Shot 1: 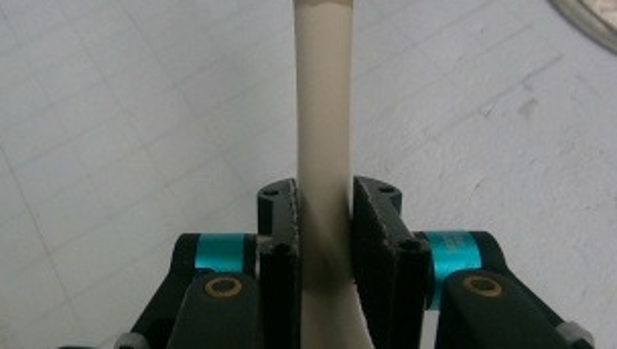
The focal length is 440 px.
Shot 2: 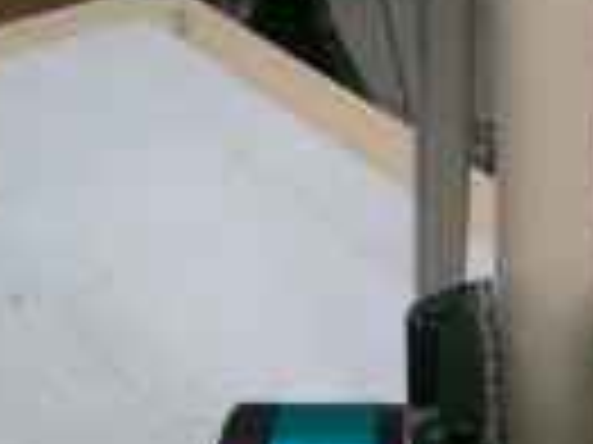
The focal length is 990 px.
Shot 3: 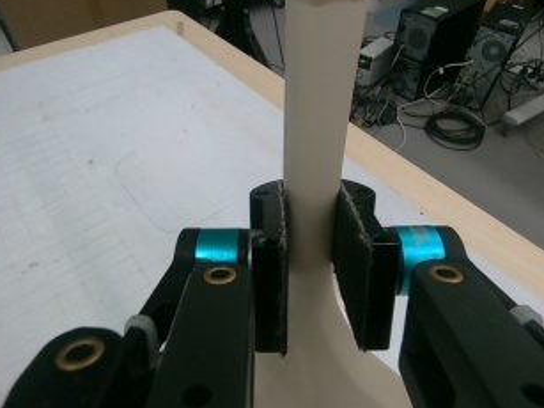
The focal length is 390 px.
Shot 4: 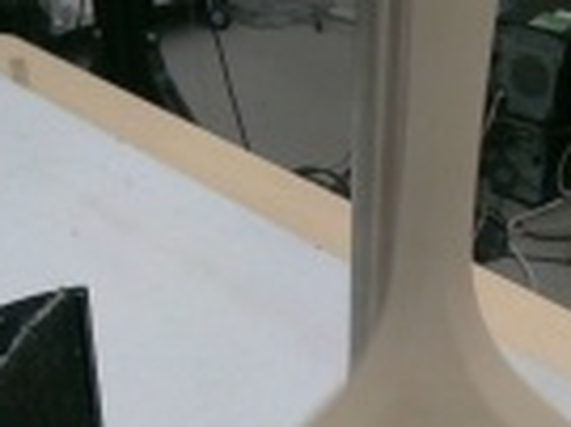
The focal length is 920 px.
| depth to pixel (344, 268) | 53 cm |
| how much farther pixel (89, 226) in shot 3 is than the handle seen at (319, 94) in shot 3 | 31 cm |
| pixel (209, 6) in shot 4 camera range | 262 cm |
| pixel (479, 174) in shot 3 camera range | 140 cm |
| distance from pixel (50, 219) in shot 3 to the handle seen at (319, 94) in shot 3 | 40 cm |
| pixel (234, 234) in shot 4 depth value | 57 cm |
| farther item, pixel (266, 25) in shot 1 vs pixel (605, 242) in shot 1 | pixel (266, 25) in shot 1 |
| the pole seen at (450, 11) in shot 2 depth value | 28 cm |
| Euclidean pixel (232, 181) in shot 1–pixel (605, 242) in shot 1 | 13 cm |
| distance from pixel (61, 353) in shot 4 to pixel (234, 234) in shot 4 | 47 cm |
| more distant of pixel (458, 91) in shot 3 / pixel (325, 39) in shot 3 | pixel (458, 91) in shot 3 |
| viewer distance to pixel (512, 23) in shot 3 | 144 cm |
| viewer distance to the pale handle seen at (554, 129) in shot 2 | 10 cm |
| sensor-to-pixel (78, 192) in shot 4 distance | 61 cm |
